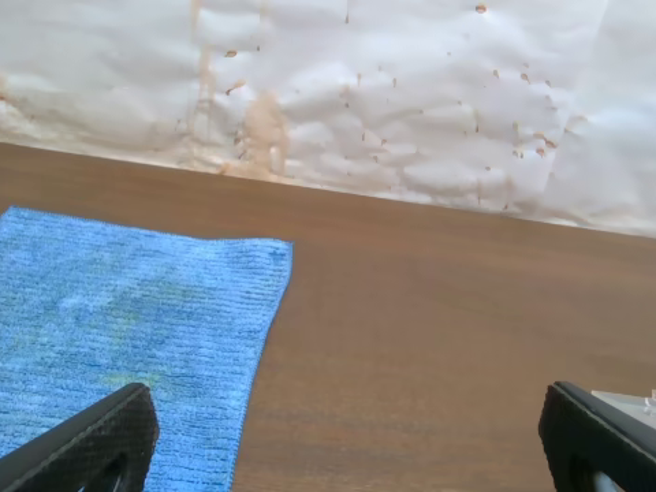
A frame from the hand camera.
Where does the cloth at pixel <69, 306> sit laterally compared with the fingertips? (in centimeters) 22.0 centimeters to the left.
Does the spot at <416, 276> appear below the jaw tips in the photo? No.
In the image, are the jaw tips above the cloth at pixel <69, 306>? No.
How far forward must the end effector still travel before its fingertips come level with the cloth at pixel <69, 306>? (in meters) Approx. 0.198 meters.
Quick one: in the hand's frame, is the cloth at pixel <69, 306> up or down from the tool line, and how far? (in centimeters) 11.8 centimeters down.
